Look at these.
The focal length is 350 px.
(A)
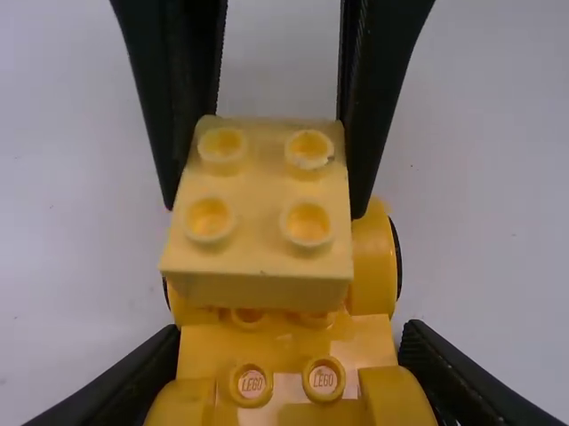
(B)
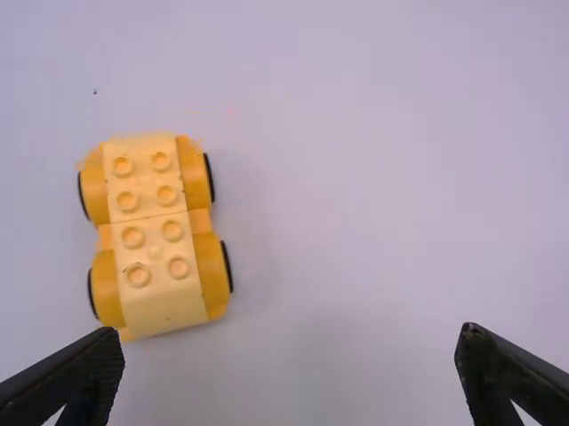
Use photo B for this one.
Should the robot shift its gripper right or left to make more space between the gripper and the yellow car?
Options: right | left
right
